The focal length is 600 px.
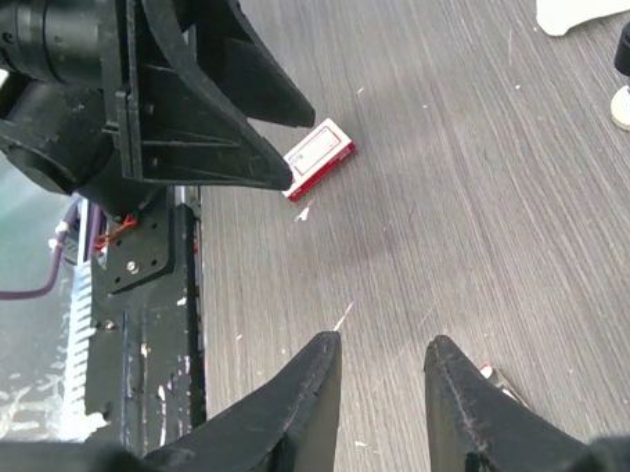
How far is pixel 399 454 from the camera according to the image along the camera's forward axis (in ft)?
1.14

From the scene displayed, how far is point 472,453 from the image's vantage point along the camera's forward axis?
7.1 centimetres

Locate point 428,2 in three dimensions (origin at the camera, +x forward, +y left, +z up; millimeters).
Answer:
(530, -101, 206)

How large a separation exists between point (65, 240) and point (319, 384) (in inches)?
22.43

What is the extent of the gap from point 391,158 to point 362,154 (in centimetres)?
2.8

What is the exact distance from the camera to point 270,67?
15.20 inches

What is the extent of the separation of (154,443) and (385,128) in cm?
29.8

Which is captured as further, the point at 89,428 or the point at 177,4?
the point at 89,428

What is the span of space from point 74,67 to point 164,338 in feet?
0.78

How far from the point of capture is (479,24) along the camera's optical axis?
485mm

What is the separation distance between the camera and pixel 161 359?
48.4 centimetres

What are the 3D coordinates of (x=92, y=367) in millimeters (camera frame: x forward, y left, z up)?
(516, 182, -110)

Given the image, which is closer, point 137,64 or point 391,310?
point 137,64

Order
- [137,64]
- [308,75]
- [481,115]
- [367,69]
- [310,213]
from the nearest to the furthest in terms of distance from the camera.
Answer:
[137,64]
[481,115]
[310,213]
[367,69]
[308,75]

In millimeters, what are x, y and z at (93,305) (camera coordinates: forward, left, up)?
(550, 192, -62)

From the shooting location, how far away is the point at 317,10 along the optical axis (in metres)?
0.61

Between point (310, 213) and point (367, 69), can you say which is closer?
point (310, 213)

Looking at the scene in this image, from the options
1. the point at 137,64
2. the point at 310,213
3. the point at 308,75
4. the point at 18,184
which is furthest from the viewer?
the point at 18,184

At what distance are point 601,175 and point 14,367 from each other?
0.52 metres

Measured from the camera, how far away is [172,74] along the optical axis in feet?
0.98

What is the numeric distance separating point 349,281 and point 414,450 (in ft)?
0.43

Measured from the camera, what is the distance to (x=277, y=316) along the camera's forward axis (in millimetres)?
447

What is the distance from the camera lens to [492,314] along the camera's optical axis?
0.36 meters
